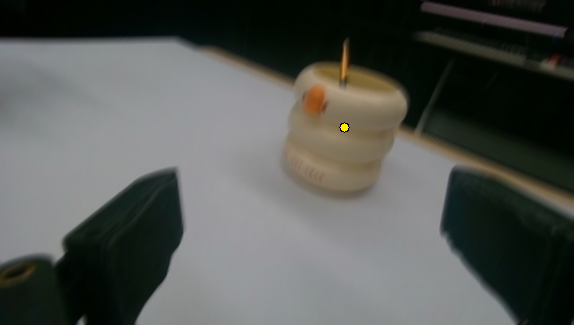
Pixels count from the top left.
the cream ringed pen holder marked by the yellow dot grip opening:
10cm
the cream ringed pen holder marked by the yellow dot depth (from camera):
24cm
